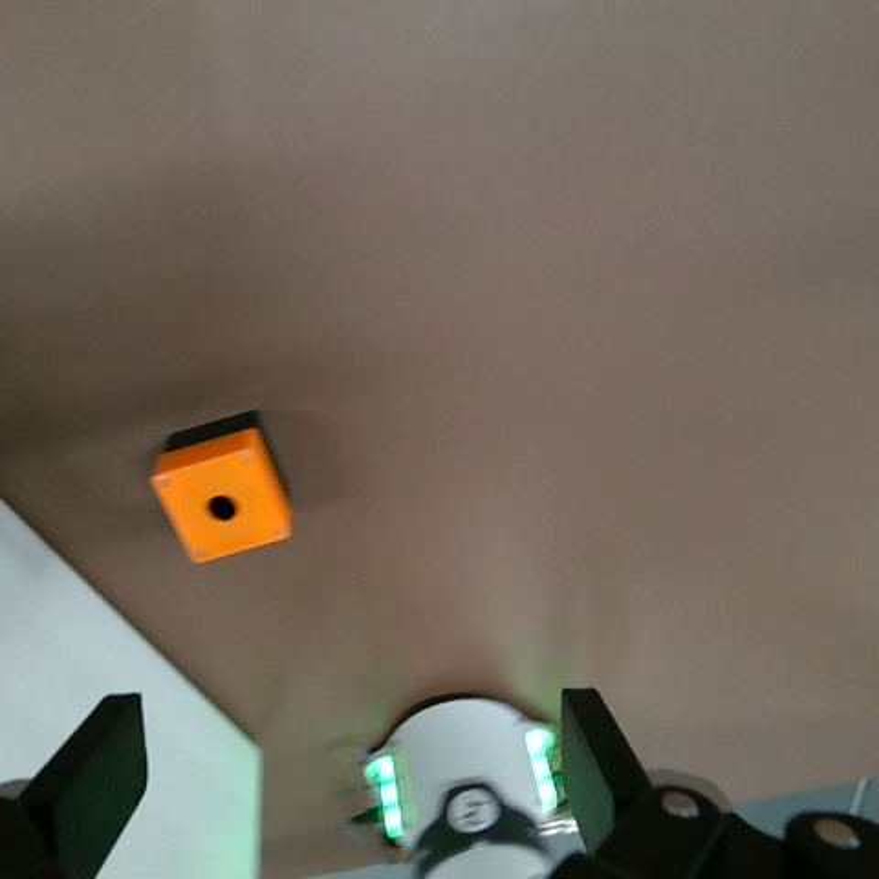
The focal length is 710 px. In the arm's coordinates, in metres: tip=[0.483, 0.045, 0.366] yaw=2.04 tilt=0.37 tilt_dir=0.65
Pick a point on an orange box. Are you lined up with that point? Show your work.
Orange box: pixel (218, 484)
Spot straight below the gripper: (340, 284)
Error right in the image: about -0.087 m
Error up in the image: about -0.117 m
Image right, in the arm's axes = (cos(yaw), sin(yaw)) = (cos(2.04), sin(2.04)) = (-0.452, 0.892)
Image up, in the arm's axes = (-sin(yaw), cos(yaw)) = (-0.892, -0.452)
Move = error right * image right + error up * image up = -0.087 * (-0.452, 0.892) + (-0.117) * (-0.892, -0.452) = (0.144, -0.025) m
Goal = tip + move = (0.483, 0.045) + (0.144, -0.025) = (0.627, 0.020) m
Length of the move = sqrt(0.144^2 + (-0.025)^2) = 0.146 m
Lined up (within 0.02 m)? 0.146 >= 0.02, so no
